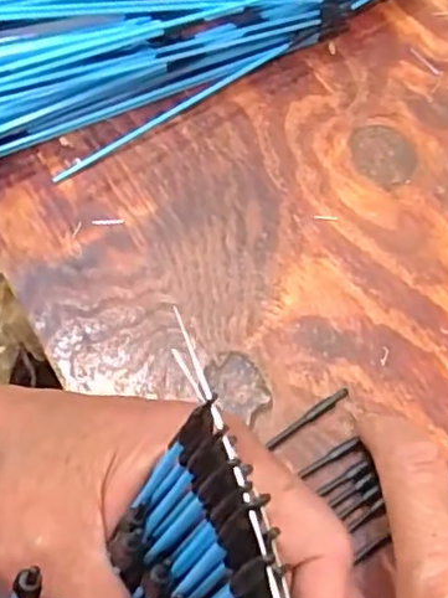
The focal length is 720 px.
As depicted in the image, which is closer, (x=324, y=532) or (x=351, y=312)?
(x=324, y=532)

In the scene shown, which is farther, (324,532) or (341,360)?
(341,360)

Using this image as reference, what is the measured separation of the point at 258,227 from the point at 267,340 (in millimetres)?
56

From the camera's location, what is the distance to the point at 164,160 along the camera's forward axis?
0.347 metres

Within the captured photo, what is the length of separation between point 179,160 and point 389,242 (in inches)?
4.25

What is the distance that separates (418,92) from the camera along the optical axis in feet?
1.181

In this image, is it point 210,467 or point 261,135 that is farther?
point 261,135

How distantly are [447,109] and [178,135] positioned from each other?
0.446ft

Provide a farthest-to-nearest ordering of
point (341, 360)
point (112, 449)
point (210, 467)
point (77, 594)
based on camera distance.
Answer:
point (341, 360) > point (112, 449) > point (77, 594) > point (210, 467)

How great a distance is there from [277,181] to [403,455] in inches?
6.20

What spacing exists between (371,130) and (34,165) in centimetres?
16.4

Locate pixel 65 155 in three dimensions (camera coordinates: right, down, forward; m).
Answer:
(-0.075, -0.069, 0.351)

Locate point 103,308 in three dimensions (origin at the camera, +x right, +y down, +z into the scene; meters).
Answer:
(-0.051, 0.004, 0.313)

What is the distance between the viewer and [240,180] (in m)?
0.340

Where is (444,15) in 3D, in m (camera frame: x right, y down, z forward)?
(0.122, -0.157, 0.386)

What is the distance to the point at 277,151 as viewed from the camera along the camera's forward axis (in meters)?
0.348

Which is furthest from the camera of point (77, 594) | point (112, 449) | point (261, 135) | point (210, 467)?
point (261, 135)

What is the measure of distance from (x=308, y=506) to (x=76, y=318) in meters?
0.140

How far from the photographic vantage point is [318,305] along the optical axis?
30.8 centimetres

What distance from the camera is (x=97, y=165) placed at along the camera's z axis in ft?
1.138

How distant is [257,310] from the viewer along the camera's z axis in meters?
0.309

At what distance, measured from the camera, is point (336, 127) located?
1.155 feet

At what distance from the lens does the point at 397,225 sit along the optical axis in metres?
0.324
